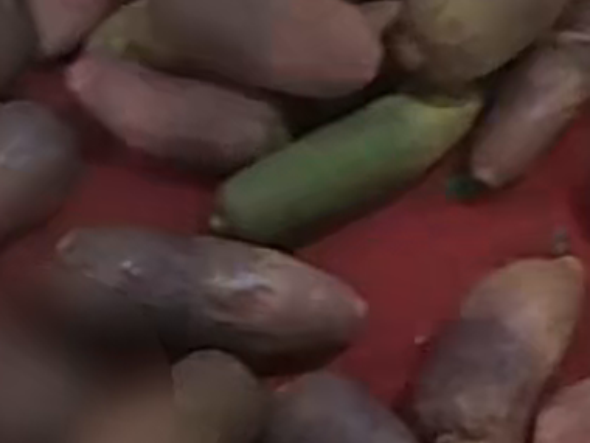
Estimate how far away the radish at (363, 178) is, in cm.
75.2
